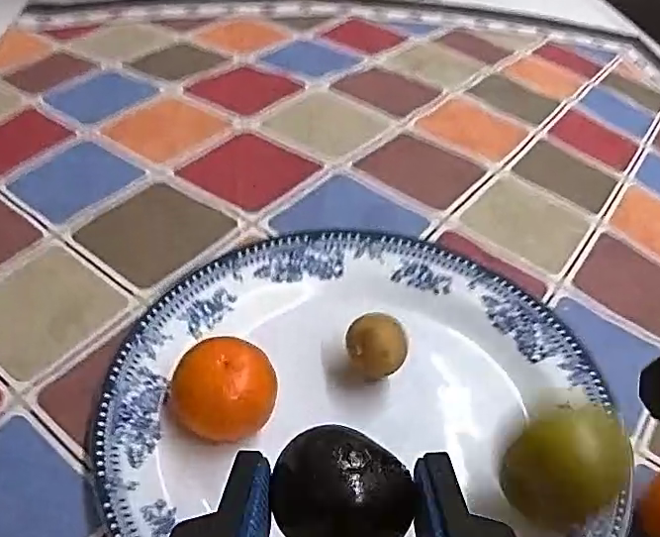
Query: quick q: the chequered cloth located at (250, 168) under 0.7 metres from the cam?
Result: Yes.
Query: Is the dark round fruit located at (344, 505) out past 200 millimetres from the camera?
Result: No.
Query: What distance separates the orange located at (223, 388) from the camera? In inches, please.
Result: About 8.5 inches.
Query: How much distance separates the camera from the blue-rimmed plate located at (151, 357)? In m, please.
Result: About 0.247 metres.
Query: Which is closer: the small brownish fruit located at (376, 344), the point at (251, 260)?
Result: The small brownish fruit located at (376, 344).
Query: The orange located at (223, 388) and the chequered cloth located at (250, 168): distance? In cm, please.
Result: About 18.5 centimetres.
